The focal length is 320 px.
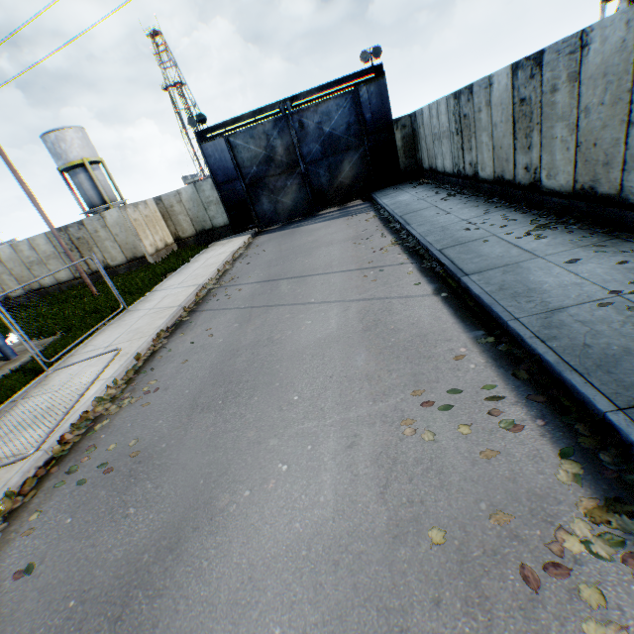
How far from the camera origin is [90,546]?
360 centimetres

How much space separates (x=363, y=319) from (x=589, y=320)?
3.44 meters

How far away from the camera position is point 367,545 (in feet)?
9.14

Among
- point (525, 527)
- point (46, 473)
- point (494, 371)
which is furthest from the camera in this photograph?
point (46, 473)

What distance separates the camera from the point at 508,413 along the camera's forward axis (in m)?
3.52

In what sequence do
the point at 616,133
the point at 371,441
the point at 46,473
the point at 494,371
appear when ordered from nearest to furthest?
the point at 371,441, the point at 494,371, the point at 46,473, the point at 616,133

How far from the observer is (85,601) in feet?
10.1

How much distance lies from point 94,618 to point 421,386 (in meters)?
4.13

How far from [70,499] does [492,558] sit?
513cm

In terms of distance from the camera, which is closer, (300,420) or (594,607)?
(594,607)

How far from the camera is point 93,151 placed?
33562 millimetres

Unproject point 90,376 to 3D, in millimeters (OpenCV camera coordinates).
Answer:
(-5227, 1384, 7320)

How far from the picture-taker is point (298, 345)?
620 cm

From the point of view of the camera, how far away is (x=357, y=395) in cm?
448

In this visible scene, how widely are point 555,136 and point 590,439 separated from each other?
7.05 m

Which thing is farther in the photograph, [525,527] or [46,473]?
[46,473]

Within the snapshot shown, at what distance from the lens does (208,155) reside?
18.9m

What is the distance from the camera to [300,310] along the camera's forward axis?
762cm

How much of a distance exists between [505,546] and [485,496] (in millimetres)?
402

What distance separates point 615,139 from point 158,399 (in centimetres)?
948

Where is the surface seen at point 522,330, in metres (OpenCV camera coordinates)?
(2.82, 0.18, 4.35)

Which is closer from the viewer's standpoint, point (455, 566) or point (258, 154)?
point (455, 566)

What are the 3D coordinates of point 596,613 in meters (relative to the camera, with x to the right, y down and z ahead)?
(1.81, 1.92, 2.05)
